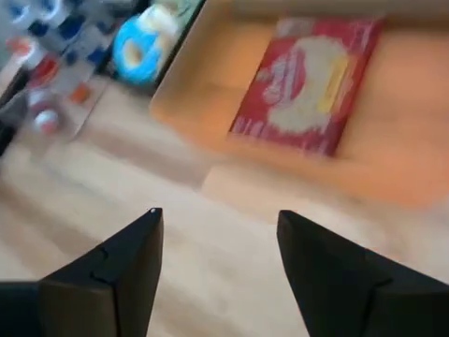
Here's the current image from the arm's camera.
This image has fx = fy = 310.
For a robot that picked up the blue donut, which way would it carry it to reach the red popcorn bag at (311, 80), left or right in the frame?
1: left 2: right
2
Considering the gripper fingers open to 1.8 in, is the red popcorn bag at (311, 80) narrow enough to fit between them?
1: Yes 2: No
2
